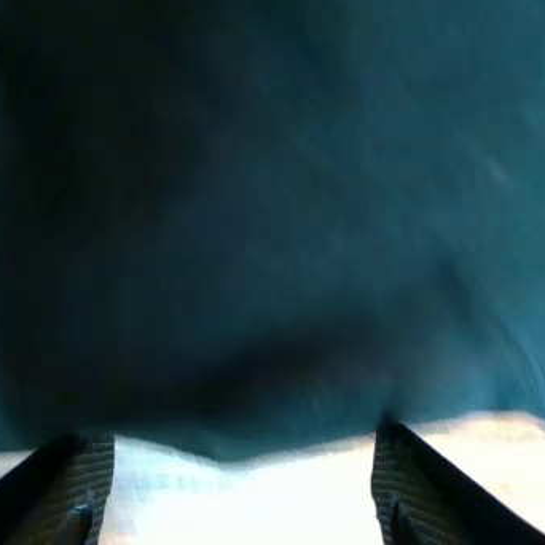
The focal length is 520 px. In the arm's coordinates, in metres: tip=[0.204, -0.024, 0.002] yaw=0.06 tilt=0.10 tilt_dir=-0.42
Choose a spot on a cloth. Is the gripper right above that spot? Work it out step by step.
Cloth: at (250, 211)
Going straight down, the gripper lands at: (236, 389)
Error right in the image ~ 0.002 m
Error up in the image ~ 0.040 m
Image right, in the arm's axes = (cos(yaw), sin(yaw)) = (cos(0.06), sin(0.06)) = (0.998, 0.060)
Image up, in the arm's axes = (-sin(yaw), cos(yaw)) = (-0.060, 0.998)
Move = error right * image right + error up * image up = 0.002 * (0.998, 0.060) + 0.040 * (-0.060, 0.998) = (0.000, 0.040) m
Target = tip + move = (0.204, -0.024) + (0.000, 0.040) = (0.204, 0.016) m
Length of the move = sqrt(0.000**2 + 0.040**2) = 0.040 m
Lined up (within 0.02 m)? 0.040 >= 0.02, so no
